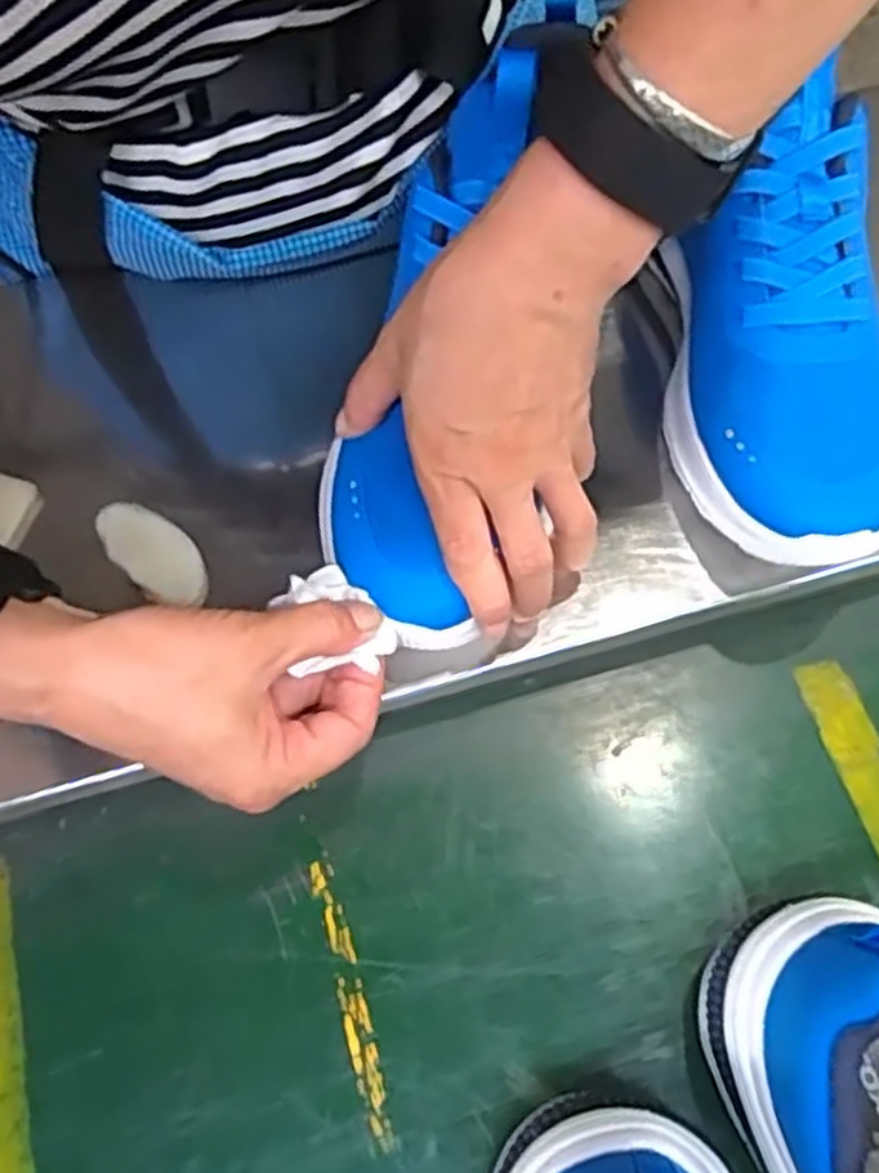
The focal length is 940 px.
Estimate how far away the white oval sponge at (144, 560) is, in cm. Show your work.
Opposite edges: (103, 507), (203, 605)
Real size ≈ 5.9 cm
Apparent size = √((203 − 103)² + (605 − 507)²) = 140 px
Distance = focal length × real size / apparent size = 940 × 5.9 / 140 = 39.6 cm
